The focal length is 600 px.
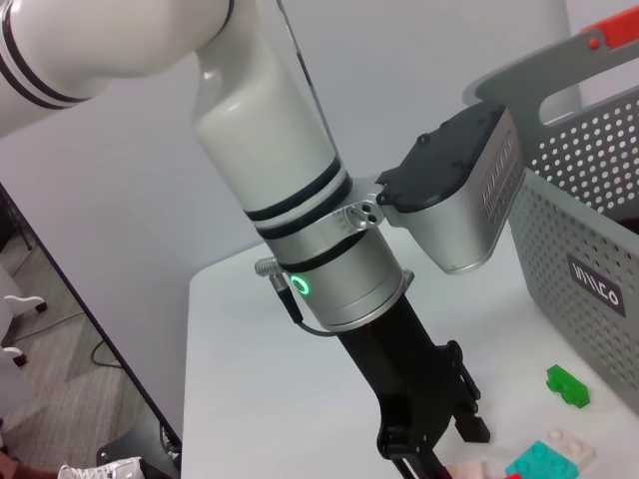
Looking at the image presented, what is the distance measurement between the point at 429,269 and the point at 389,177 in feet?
1.04

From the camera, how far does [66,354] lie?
217.3cm

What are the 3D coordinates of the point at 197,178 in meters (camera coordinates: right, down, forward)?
(-0.161, -0.082, 0.760)

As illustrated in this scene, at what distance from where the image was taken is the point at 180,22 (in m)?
0.26

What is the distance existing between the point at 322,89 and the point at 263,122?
48.1 centimetres

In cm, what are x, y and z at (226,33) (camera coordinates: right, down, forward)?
(-4.7, -9.9, 28.6)

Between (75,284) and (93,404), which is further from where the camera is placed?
(93,404)

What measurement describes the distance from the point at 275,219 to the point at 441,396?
15.7 centimetres

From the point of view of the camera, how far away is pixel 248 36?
289 mm

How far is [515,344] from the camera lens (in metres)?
0.49

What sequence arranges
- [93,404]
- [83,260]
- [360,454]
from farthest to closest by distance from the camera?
[93,404]
[83,260]
[360,454]

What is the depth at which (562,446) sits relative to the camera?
393mm

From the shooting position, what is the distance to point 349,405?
497 millimetres

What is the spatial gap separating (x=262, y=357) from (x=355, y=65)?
37.8cm

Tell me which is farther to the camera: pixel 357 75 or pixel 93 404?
pixel 93 404

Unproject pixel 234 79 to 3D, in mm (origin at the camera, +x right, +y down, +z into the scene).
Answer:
(-43, -78, 288)

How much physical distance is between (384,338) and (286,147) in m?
0.12

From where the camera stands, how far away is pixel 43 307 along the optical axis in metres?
2.50

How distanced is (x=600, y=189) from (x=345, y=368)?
27.2cm

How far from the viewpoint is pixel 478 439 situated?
41.9 centimetres

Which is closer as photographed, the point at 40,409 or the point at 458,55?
the point at 458,55

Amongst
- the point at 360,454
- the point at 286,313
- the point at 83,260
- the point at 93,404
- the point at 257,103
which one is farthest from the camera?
the point at 93,404

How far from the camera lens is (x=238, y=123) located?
287 mm
